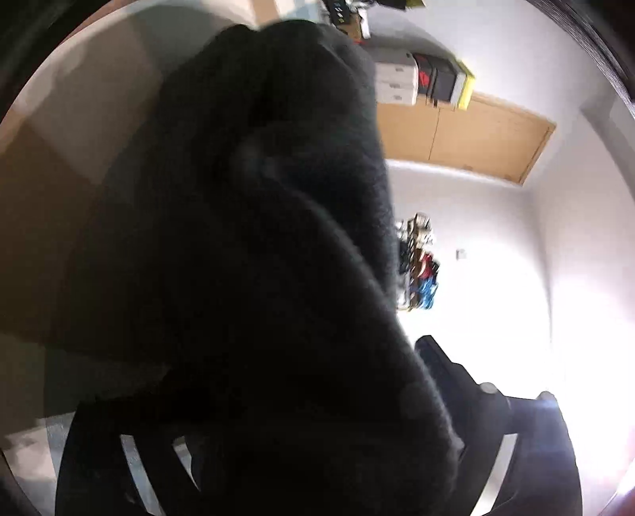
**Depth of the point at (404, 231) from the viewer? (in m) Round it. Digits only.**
1.6

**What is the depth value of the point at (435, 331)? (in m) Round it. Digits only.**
1.6

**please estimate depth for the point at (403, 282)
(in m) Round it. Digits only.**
1.5

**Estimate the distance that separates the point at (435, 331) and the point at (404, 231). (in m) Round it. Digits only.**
0.8

